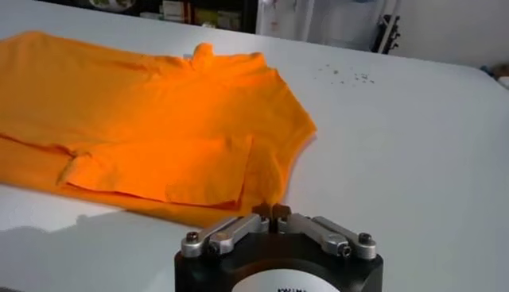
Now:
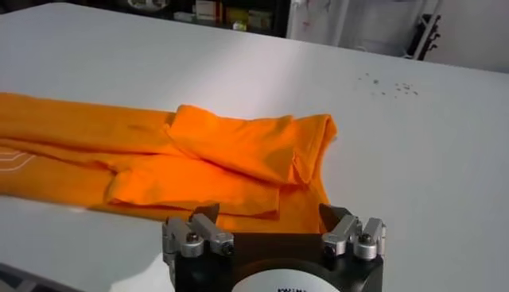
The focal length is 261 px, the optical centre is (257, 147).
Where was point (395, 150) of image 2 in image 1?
[354, 132]
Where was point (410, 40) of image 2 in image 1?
[374, 39]
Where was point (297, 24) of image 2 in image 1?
[266, 24]
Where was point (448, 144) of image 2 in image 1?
[402, 125]
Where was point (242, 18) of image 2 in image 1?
[210, 19]
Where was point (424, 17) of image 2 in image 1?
[385, 17]
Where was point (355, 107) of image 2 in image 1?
[316, 95]
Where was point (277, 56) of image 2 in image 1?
[241, 49]
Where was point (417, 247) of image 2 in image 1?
[373, 217]
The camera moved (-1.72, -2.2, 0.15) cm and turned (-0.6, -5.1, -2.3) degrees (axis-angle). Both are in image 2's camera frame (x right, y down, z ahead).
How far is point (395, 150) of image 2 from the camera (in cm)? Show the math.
In image 1: (354, 132)
Lens distortion: small
Corrected for the turn = (354, 132) rotated by (0.6, 5.1, 2.3) degrees = (382, 133)
Disparity in y = 133 - 150 = -17 px
Pixels from centre = 133 - 147 = -14 px
Depth = (focal length × move down - pixels from centre × move ahead) / disparity = (261 × (-2.2) - (-14) × 0.15) / (-17) = (-574.2 - (-2.1)) / (-17) = -572.1 / (-17) = 33.7 cm
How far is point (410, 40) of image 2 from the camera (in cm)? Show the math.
In image 1: (374, 39)
Lens distortion: small
Corrected for the turn = (374, 39) rotated by (0.6, 5.1, 2.3) degrees = (408, 36)
Disparity in y = 36 - 40 = -4 px, too small to triangulate
Depth by eye ≈ 167.2 cm
